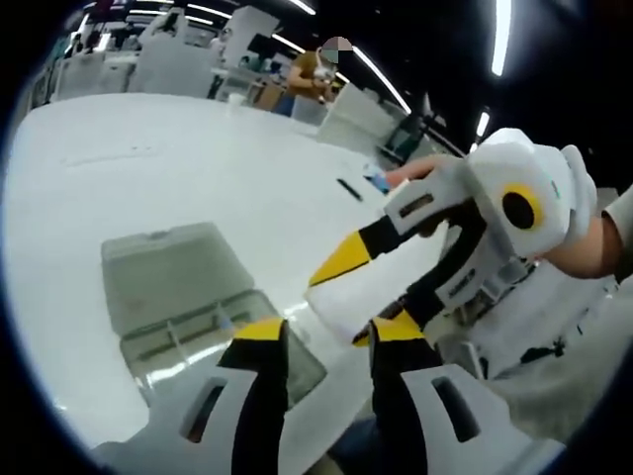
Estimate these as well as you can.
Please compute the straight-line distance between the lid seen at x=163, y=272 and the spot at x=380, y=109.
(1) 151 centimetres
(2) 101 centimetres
1
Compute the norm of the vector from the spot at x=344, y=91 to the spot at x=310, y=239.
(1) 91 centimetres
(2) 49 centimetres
1
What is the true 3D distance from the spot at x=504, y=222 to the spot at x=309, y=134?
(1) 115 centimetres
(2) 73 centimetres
1
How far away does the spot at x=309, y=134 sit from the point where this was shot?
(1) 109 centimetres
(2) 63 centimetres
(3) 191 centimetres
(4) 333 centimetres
1
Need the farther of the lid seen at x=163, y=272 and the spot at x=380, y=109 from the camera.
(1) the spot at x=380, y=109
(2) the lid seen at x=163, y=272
1
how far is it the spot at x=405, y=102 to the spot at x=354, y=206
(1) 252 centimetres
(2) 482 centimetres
2
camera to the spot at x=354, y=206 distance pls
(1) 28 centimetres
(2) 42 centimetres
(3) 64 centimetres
3
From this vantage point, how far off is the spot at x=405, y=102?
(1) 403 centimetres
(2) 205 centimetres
1
